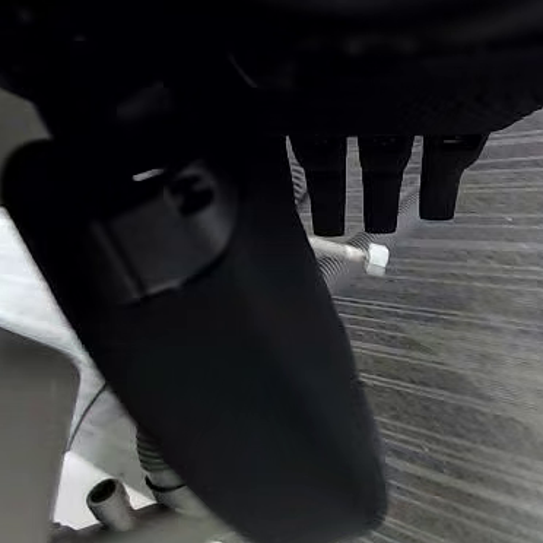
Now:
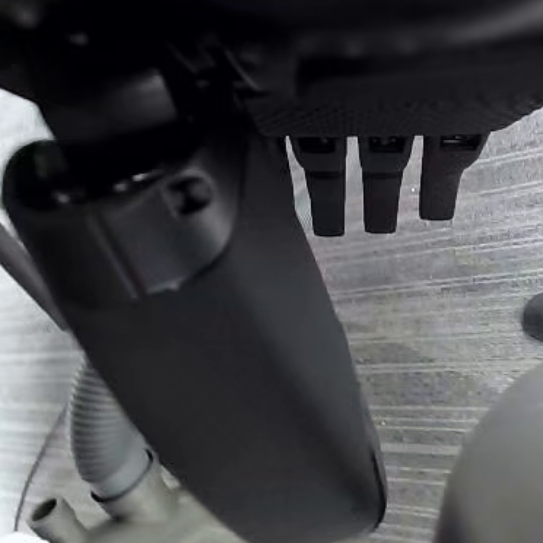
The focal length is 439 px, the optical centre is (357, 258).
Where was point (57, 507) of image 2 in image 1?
[115, 493]
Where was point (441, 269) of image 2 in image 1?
[523, 309]
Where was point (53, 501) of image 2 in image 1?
[112, 484]
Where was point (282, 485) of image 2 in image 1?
on the gripper
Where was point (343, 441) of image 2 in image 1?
on the gripper
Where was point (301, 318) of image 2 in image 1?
on the gripper
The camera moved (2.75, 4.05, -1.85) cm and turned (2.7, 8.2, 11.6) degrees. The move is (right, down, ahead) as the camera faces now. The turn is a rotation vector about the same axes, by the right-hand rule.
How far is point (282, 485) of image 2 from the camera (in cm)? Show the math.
Same point in image 1: it moves with the camera, so can't triangulate
Estimated depth: about 7.6 cm
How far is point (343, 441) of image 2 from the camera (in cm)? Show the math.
Same point in image 1: it moves with the camera, so can't triangulate
Estimated depth: about 8.0 cm
